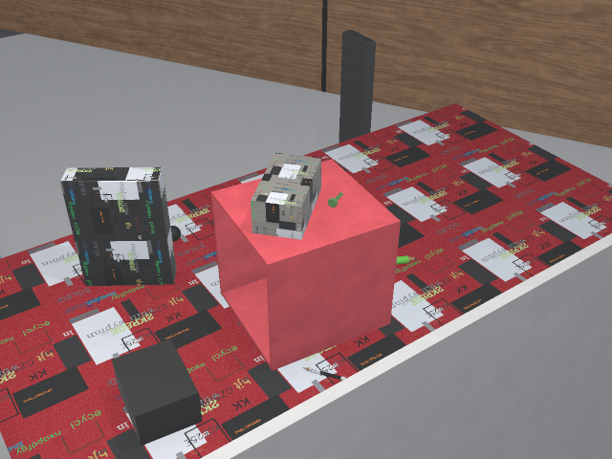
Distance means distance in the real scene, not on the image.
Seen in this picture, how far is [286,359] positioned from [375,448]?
1.321 feet

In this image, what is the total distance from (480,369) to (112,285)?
2.888 feet

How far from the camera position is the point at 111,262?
155.6cm

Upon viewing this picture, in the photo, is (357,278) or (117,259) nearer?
(357,278)

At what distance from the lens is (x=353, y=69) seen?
2522 mm

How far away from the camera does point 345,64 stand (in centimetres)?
255.1

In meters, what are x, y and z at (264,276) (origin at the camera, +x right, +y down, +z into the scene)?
(-0.095, 0.109, 1.602)

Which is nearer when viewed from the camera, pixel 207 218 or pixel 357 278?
pixel 357 278

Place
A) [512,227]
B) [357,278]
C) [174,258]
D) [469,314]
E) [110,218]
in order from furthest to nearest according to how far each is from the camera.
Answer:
[512,227] → [174,258] → [110,218] → [357,278] → [469,314]

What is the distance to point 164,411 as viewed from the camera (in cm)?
122.5

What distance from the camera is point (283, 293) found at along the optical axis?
128.3cm

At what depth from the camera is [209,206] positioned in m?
1.856

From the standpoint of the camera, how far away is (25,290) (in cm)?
158.4

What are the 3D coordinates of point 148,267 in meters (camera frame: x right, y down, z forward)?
(-0.351, 0.084, 1.566)

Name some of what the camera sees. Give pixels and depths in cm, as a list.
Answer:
- box (286, 196): 126.6 cm

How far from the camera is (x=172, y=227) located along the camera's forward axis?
171.2 cm

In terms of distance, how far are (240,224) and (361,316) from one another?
0.323 m

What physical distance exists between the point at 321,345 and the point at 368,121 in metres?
1.363
